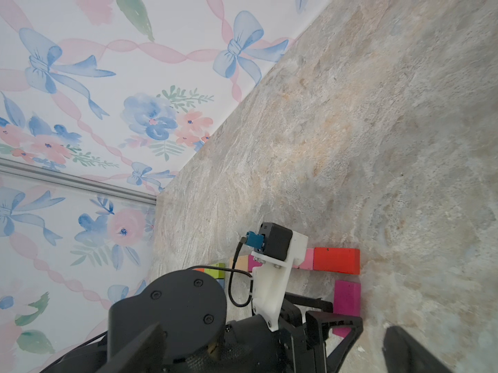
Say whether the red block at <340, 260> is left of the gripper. No
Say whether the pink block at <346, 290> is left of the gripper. No
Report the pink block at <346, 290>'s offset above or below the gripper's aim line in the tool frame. You'd move 5.0 inches down.
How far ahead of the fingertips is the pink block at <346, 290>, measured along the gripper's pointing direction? Around 6.0 inches to go.
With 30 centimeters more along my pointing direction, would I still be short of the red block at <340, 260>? No
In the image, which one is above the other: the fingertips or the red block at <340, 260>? In the image, the red block at <340, 260> is above the fingertips.
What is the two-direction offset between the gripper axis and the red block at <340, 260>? The gripper should go 3.1 inches right and 4.2 inches down.
